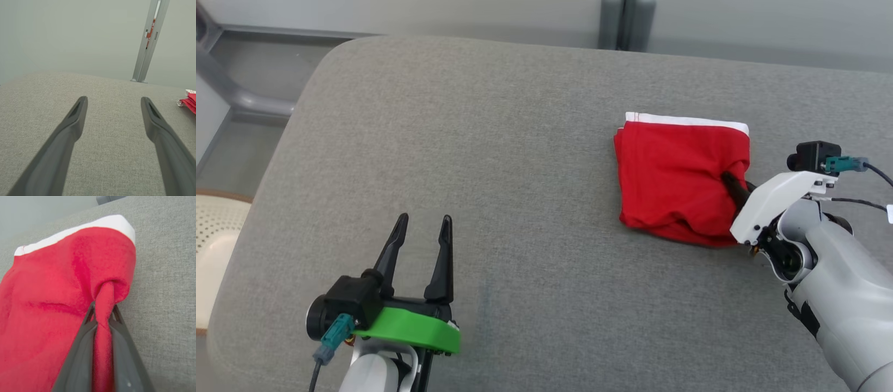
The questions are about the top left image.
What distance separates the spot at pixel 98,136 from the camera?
Roughly 236 millimeters.

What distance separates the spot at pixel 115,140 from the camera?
Roughly 230 millimeters.

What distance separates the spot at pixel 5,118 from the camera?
Roughly 264 millimeters.

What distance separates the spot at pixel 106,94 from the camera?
Roughly 343 millimeters.

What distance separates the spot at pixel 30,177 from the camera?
Roughly 54 millimeters.

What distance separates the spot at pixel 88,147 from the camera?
Roughly 217 millimeters.

